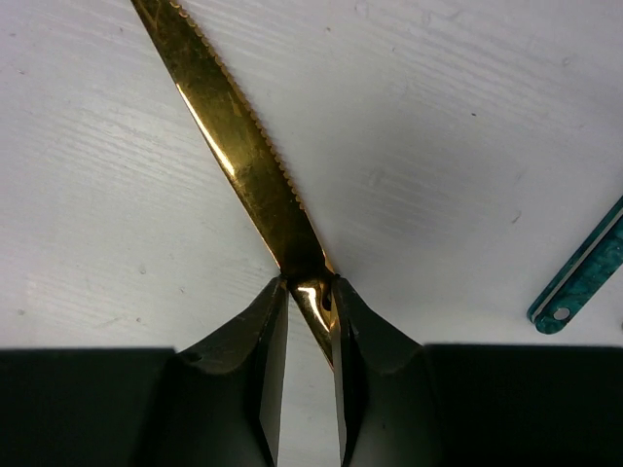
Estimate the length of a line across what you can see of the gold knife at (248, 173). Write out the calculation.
True span ~ 1.8 cm
Opposite edges: (230, 183), (278, 157)
Apparent span = sqrt((278 - 230)**2 + (183 - 157)**2) = 55 px
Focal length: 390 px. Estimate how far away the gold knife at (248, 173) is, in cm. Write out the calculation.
Depth = focal length * true span / apparent span = 390 * 1.8 / 55 = 12.8 cm
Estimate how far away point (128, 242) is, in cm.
14.1
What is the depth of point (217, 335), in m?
0.089
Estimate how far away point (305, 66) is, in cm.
11.1
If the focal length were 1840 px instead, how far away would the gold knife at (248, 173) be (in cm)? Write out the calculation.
Depth = focal length * true span / apparent span = 1840 * 1.8 / 55 = 60.2 cm
